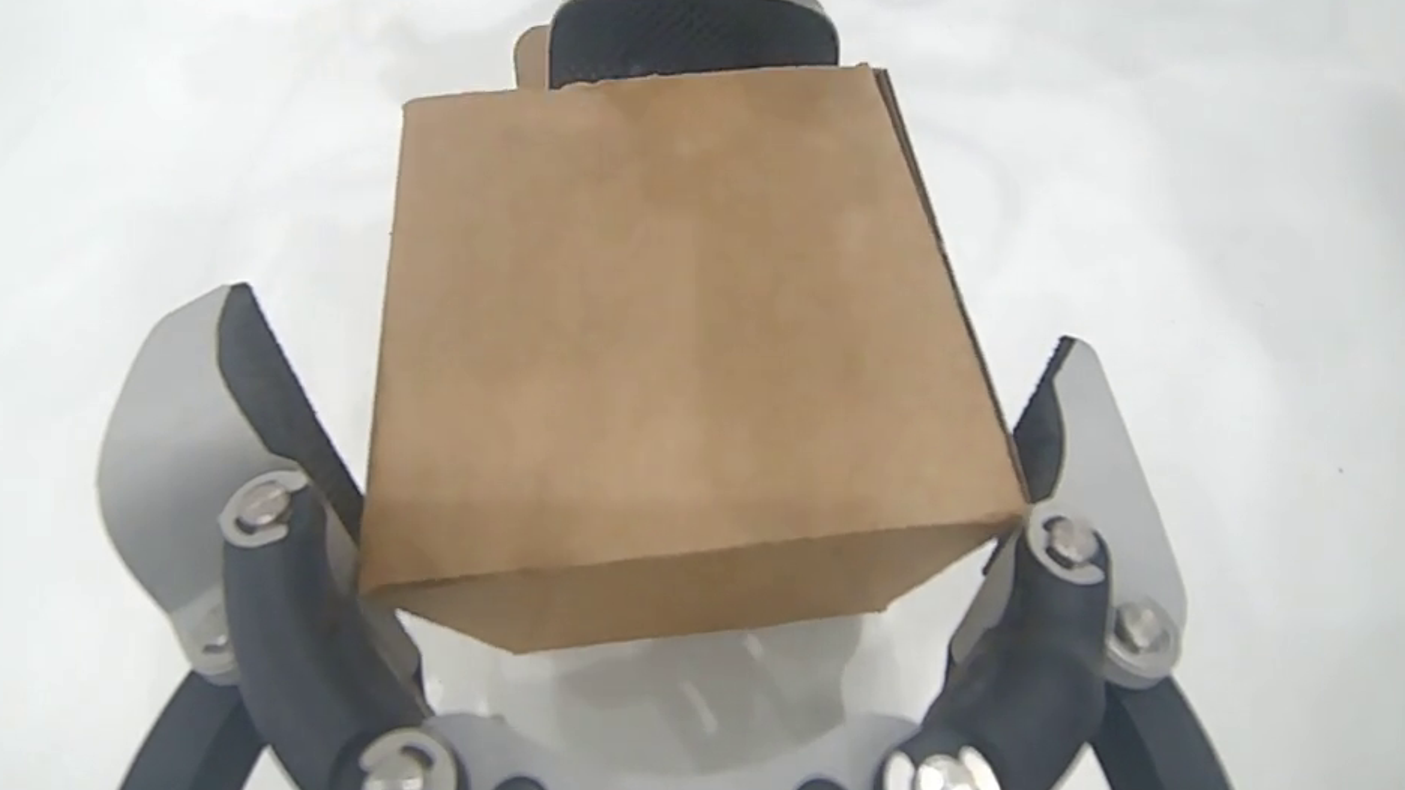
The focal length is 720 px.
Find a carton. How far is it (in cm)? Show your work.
Position in the image: (679, 347)
Edges: (377, 383), (972, 331)
Size in the image = √((972 − 377)² + (383 − 331)²) = 597 px
Real size ≈ 8.2 cm
Depth = focal length × real size / size in the image = 720 × 8.2 / 597 = 9.9 cm
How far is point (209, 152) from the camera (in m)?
0.224
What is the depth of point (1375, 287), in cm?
19.6
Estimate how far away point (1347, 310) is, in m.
0.192
